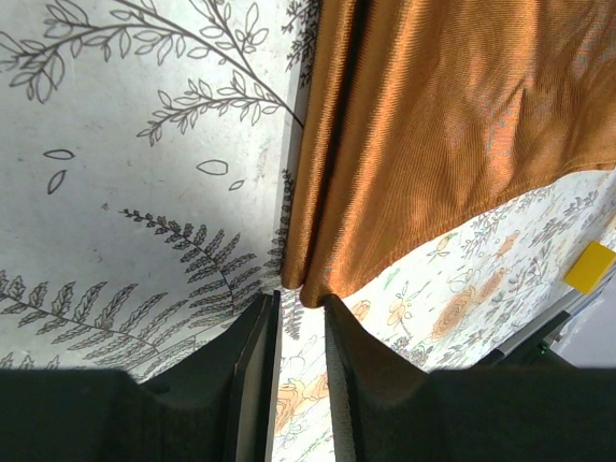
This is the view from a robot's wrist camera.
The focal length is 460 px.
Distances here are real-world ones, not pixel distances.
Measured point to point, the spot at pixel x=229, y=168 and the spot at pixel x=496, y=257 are 22.5 cm apart.
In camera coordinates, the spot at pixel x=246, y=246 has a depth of 13.0 cm.
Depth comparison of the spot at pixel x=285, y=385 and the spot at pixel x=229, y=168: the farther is the spot at pixel x=285, y=385.
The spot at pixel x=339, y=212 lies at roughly 13.9 cm from the camera.
